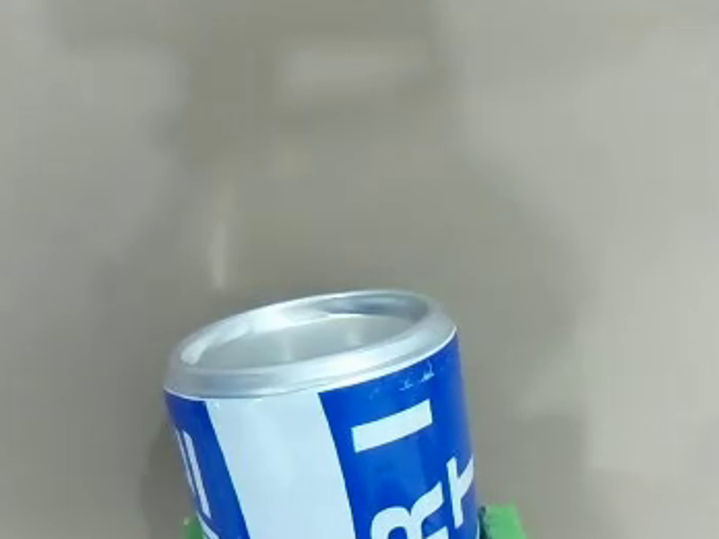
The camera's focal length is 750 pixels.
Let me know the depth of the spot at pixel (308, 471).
4.0 in
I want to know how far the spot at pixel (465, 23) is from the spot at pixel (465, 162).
1.2 in
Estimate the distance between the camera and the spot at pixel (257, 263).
6.1 in
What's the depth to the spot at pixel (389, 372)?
4.0 in
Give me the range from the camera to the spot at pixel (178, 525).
6.4 in
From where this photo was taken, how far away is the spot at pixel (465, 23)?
6.0 in
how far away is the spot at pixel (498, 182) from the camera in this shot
6.3 in
